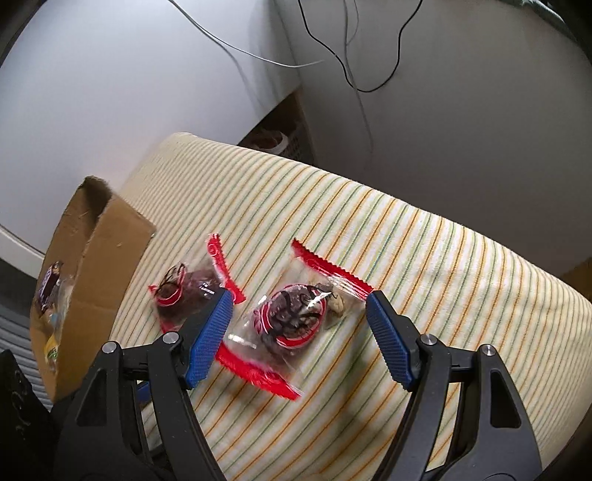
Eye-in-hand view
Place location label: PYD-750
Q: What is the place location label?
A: PYD-750
Q: what's the real distance the dark snack at (292,318) to the spot at pixel (295,369)
[metres]
A: 0.037 m
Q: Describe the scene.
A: A gripper with two black fingers and blue pads reaches over a surface covered in striped cloth. Two clear packets with red ends and dark contents lie on the cloth. An open cardboard box is at the left, and there are plain grey-white panels and loose wires behind.
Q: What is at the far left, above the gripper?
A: It is an open brown cardboard box with some items inside.
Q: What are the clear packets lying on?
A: The packets are lying on a striped cloth.
Q: Let me know the depth of the dark snack at (292,318). [metres]
A: 0.105 m
Q: Between the spot at pixel (399,129) and the spot at pixel (258,363), which is further from where the shot was taken?
A: the spot at pixel (399,129)
